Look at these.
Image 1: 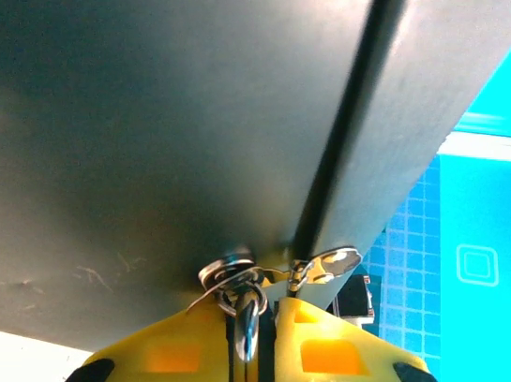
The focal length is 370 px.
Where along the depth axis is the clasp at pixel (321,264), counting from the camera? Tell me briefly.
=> It's roughly 8.5 centimetres from the lens.
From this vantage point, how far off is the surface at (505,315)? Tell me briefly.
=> It's about 67.3 centimetres away.
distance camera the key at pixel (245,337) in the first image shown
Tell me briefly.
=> About 6.6 centimetres from the camera.
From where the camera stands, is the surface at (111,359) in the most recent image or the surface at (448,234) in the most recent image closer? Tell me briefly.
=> The surface at (111,359) in the most recent image, by the look of it.
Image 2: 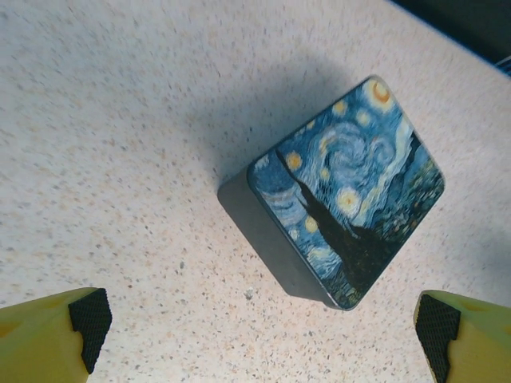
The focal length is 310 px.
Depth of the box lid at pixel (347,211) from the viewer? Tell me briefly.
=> Roughly 23.7 centimetres.
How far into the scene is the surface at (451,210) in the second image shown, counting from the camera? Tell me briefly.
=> It's about 40.5 centimetres away.
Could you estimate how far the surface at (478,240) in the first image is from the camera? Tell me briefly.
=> I'd estimate 72.9 centimetres.
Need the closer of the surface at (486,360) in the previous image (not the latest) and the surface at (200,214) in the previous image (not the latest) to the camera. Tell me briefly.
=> It's the surface at (200,214) in the previous image (not the latest).
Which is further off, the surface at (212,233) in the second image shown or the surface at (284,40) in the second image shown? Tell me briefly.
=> Looks like the surface at (284,40) in the second image shown.
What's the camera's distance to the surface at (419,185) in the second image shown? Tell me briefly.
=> Maybe 27.7 centimetres.
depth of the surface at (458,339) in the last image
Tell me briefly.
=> Close to 7.4 centimetres.
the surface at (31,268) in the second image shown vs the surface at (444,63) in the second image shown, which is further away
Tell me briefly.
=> That would be the surface at (444,63) in the second image shown.
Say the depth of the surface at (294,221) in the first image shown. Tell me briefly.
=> 7.2 centimetres from the camera.
